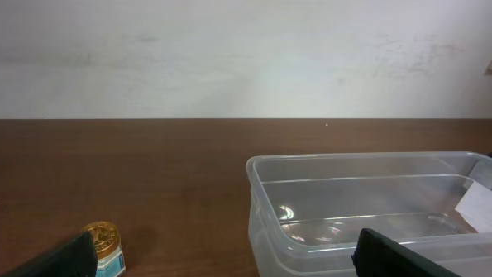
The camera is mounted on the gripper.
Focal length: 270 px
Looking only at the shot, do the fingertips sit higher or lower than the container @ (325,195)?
The fingertips are lower in the shot.

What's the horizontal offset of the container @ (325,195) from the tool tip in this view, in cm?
The lateral move that lines the hand up with the container @ (325,195) is 12.1 cm to the right.

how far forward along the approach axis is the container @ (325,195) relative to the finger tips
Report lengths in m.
Moving straight along its axis, the tool tip reaches the level of the container @ (325,195) after 0.203 m.

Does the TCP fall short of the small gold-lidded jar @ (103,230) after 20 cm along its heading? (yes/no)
No.

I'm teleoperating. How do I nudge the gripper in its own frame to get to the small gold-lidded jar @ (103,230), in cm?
Measured from the fingertips in gripper coordinates, the small gold-lidded jar @ (103,230) lies 11.6 cm to the left, 10.5 cm down and 11.9 cm forward.

